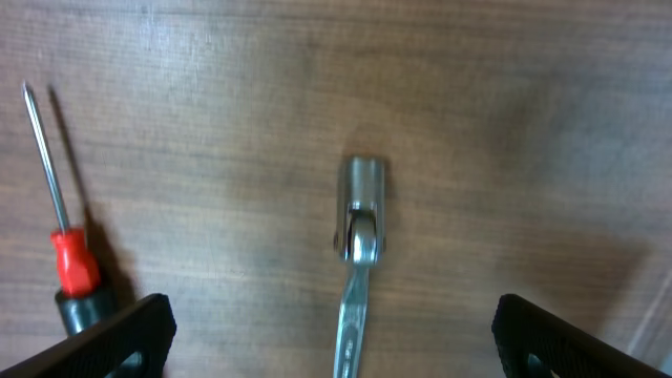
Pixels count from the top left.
After a horizontal flip of the picture, which one should I tell a viewer is the rightmost, the wrench at (361, 210) or the red-handled screwdriver at (72, 257)?
the red-handled screwdriver
To guard the wrench at (361, 210) against a sideways collision with the red-handled screwdriver at (72, 257), on which side of the wrench at (361, 210) should a bumper go, right or left?
left
